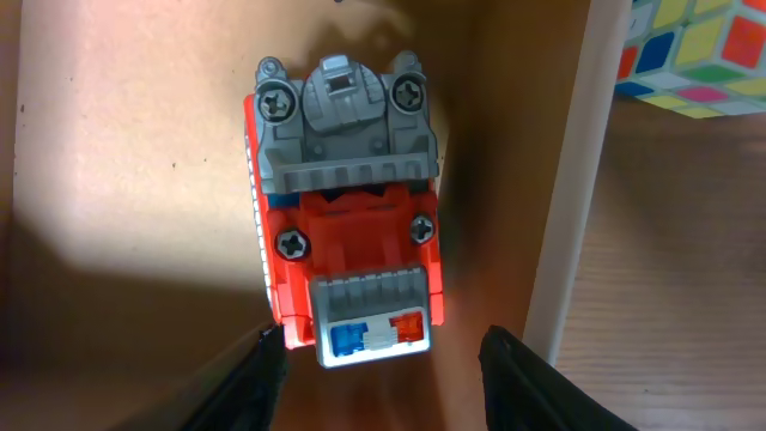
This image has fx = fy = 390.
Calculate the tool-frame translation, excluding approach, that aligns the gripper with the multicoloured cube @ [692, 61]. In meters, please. 0.118 right, 0.063 up
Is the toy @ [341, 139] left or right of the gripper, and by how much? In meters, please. 0.012 left
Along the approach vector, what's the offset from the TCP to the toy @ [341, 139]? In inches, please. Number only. 1.8
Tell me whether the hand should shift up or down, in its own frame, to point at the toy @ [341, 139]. up
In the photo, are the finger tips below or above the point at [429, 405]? above
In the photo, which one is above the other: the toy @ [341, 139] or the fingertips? the toy @ [341, 139]
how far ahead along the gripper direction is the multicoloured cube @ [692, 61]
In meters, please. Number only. 0.085
